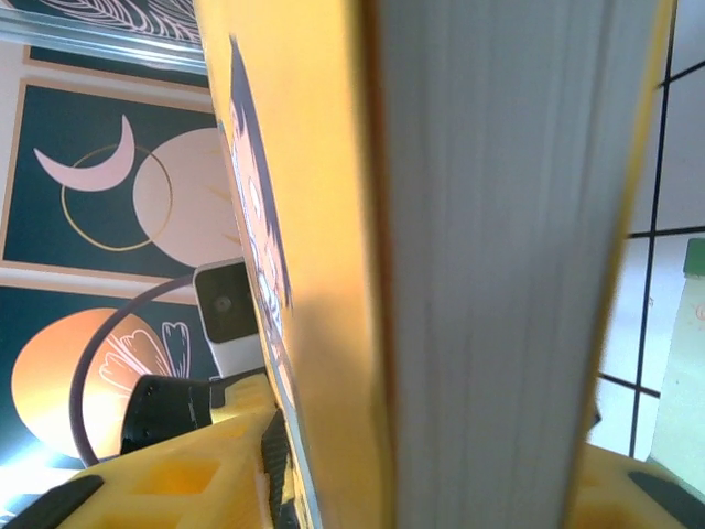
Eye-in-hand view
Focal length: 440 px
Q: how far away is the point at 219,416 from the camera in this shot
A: approx. 17.1 cm
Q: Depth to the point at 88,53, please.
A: approx. 75.1 cm
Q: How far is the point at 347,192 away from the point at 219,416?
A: approx. 15.3 cm
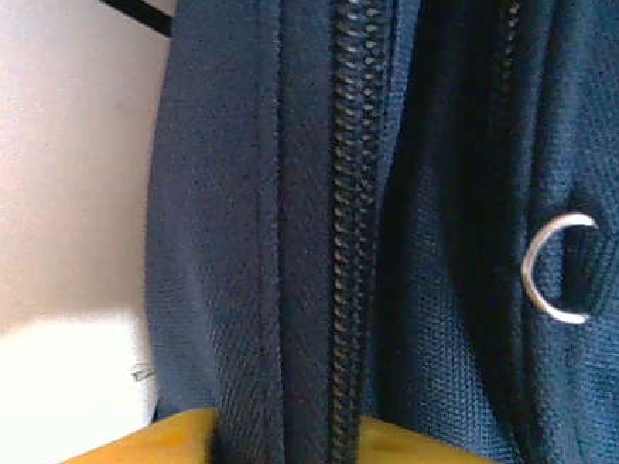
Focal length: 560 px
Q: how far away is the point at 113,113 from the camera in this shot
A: approx. 10.3 cm
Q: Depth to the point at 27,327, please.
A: approx. 10.1 cm
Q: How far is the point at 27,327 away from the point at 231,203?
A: approx. 5.8 cm
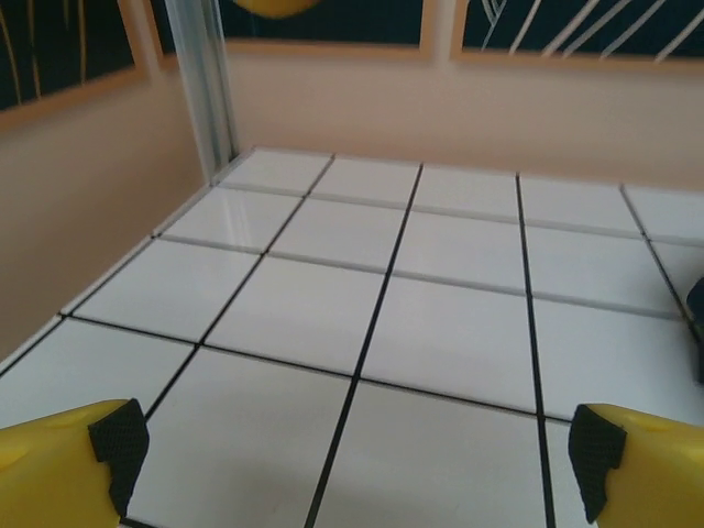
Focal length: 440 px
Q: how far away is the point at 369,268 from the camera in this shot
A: approx. 33.0 cm
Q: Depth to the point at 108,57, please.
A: approx. 36.8 cm
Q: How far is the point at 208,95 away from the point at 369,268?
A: approx. 30.1 cm
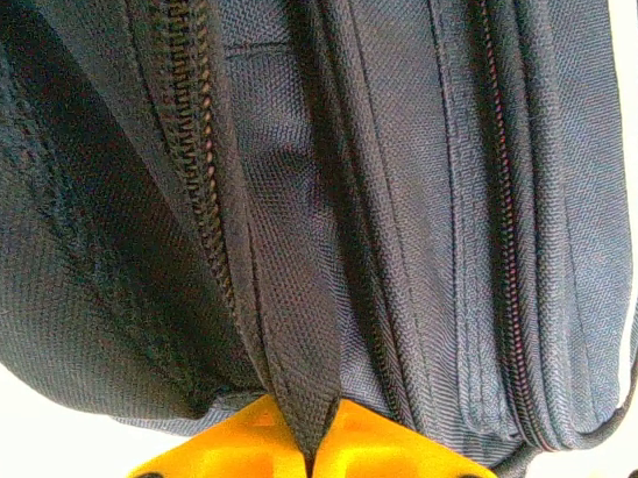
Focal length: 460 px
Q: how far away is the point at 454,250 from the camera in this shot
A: approx. 10.7 cm
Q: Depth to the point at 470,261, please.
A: approx. 10.9 cm
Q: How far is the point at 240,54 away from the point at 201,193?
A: approx. 2.9 cm
